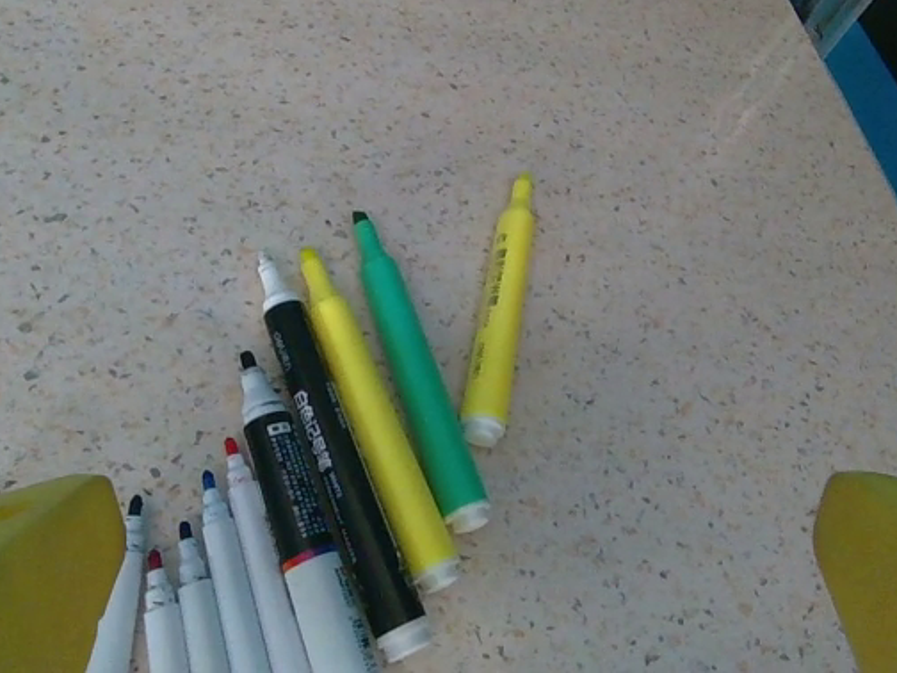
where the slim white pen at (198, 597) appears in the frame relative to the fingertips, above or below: Below.
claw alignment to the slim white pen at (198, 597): Left 0.07m, down 0.09m.
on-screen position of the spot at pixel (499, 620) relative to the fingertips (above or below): Below.
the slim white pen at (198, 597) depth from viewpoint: 0.18m.
